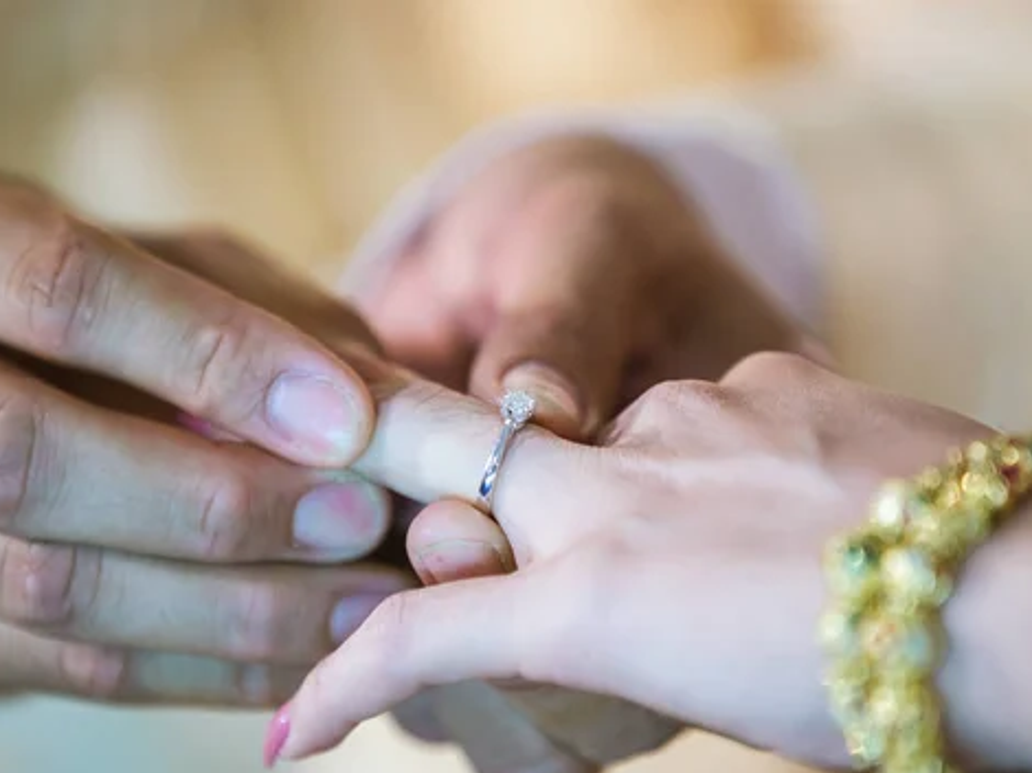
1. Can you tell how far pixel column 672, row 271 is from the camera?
Around 0.365 m.
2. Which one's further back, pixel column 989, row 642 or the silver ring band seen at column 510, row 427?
The silver ring band seen at column 510, row 427 is farther.
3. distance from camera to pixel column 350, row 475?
Depth: 0.310 m.
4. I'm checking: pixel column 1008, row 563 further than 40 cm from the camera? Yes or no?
No
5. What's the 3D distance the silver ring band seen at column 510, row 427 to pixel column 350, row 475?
It comes to 0.029 m.
